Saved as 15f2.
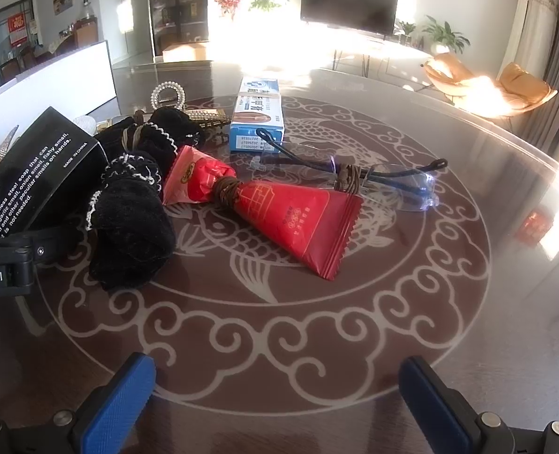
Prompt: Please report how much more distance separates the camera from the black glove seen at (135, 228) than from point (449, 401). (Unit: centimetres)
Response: 4.6

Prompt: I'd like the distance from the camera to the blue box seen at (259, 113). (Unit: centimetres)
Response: 22.2

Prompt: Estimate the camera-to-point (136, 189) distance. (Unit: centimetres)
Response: 12.3

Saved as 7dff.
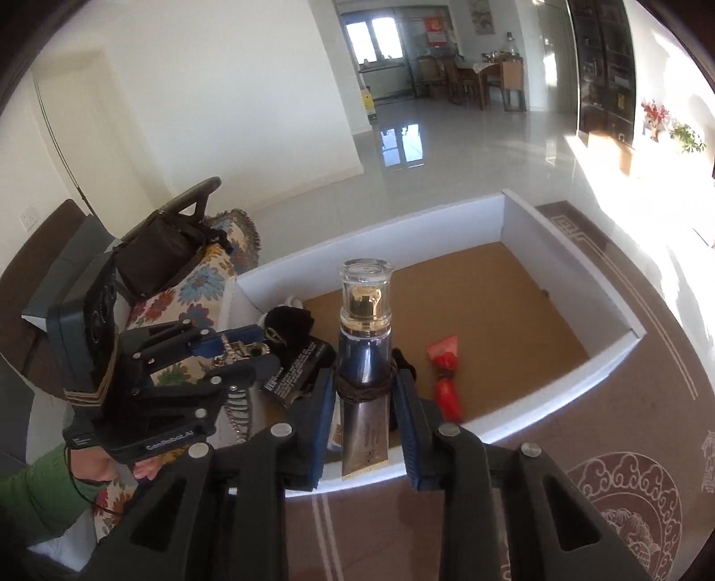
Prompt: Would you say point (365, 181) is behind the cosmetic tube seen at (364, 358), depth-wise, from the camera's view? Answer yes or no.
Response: yes

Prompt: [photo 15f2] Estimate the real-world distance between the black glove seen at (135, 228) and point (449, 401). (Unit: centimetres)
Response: 13.3

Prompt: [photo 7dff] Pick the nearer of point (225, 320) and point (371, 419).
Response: point (371, 419)

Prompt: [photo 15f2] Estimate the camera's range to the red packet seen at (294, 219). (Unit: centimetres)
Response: 13.2

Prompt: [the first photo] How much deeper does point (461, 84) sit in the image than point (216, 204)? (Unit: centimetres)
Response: 114.7

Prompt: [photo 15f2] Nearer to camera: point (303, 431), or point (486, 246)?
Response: point (303, 431)

